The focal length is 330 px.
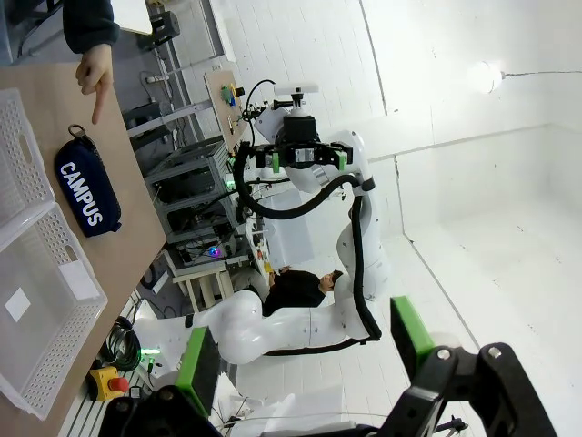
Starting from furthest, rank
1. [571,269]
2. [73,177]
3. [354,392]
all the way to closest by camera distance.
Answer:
[571,269], [354,392], [73,177]

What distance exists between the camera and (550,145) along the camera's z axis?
3.545m

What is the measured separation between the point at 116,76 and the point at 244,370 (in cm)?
281.0

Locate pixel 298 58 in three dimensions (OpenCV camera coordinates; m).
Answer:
(0.073, -1.835, 3.365)

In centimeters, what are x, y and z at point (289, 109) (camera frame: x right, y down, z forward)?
(-0.4, -20.2, 56.2)

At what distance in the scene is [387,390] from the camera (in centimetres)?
218.0

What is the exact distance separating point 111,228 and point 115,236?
122 millimetres

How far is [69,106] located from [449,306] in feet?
10.454

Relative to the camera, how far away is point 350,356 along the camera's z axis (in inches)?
102.81

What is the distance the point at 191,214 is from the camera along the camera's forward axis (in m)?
2.760

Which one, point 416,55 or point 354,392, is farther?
point 416,55

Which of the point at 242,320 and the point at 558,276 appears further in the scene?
the point at 558,276

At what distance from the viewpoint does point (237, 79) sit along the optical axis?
3.470 metres

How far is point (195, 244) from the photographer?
2710mm

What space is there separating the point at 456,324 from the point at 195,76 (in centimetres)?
375.1

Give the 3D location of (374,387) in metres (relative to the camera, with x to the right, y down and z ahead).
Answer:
(0.622, 1.238, 2.246)

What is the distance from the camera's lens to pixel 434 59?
10.705 ft

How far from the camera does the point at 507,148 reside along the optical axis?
362.7 centimetres

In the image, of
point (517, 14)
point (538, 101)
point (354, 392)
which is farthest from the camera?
point (538, 101)

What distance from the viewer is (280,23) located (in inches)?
125.76

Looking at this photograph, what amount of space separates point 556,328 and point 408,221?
2.367 metres

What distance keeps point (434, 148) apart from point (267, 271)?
2.562 meters

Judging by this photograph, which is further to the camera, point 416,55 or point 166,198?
point 416,55
